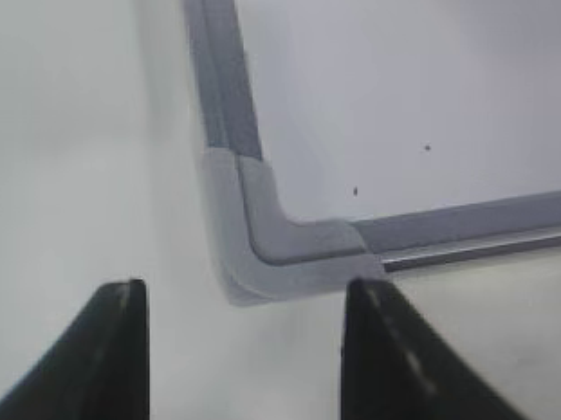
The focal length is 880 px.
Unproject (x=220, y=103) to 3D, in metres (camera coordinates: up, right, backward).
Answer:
(0.035, -0.019, -0.289)

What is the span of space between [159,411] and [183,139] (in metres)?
0.09

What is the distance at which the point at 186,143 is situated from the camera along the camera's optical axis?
11.38 inches

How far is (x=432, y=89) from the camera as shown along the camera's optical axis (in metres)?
0.29

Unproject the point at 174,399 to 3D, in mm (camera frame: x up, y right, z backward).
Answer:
(-57, -32, -275)

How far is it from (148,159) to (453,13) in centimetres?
11.4

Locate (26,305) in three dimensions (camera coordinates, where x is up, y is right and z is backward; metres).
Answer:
(-0.029, -0.079, -0.276)

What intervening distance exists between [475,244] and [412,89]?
54mm

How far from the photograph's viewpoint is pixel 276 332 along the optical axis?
282 millimetres

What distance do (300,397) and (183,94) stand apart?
10.3 centimetres

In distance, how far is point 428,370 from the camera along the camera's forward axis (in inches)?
3.73

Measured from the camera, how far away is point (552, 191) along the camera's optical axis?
29.2cm

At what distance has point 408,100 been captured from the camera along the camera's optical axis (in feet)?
0.96

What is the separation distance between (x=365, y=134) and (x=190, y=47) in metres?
0.07

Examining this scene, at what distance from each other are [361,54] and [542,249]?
8.5 cm

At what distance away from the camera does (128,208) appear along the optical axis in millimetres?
284

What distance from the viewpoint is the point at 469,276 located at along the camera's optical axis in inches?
11.44

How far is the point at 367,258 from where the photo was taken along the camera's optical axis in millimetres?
281
